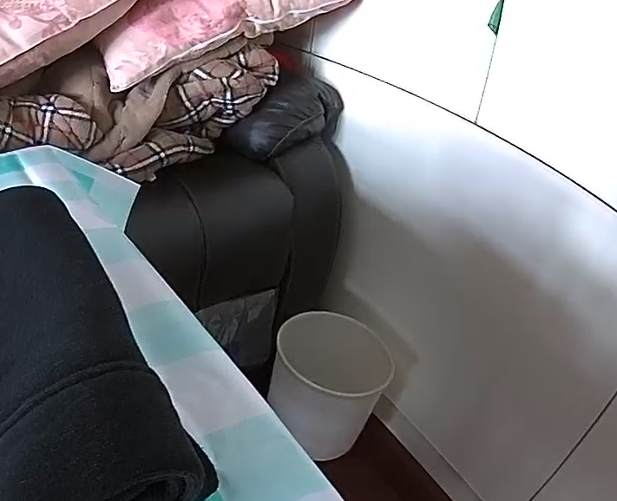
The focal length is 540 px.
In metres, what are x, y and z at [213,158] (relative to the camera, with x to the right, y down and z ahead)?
(-0.159, -0.164, 0.921)

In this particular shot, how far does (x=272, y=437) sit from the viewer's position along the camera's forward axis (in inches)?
10.55

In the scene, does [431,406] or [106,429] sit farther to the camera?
[431,406]

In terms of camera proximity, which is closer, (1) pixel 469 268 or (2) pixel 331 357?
(1) pixel 469 268

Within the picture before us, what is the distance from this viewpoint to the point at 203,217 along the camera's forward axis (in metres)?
0.83

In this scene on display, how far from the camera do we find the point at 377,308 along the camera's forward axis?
1.08 meters

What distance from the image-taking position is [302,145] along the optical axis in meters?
0.98

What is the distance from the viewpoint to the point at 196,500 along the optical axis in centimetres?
16.8

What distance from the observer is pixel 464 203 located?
878 mm

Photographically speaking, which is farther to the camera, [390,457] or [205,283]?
[390,457]

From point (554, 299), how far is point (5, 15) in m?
0.89

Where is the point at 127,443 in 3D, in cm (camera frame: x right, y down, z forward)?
(-5.5, 5.9, 15.1)

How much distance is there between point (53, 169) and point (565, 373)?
2.521 feet

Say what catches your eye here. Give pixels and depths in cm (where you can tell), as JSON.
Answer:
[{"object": "white bin", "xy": [330, 380]}, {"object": "white wardrobe", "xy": [594, 154], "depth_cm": 68.0}, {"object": "black armchair", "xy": [230, 206], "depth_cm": 86.6}]

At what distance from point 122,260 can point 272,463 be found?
0.20m

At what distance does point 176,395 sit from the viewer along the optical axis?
0.28 meters

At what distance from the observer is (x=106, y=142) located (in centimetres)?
77.4

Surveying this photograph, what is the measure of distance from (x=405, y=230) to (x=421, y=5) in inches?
16.22
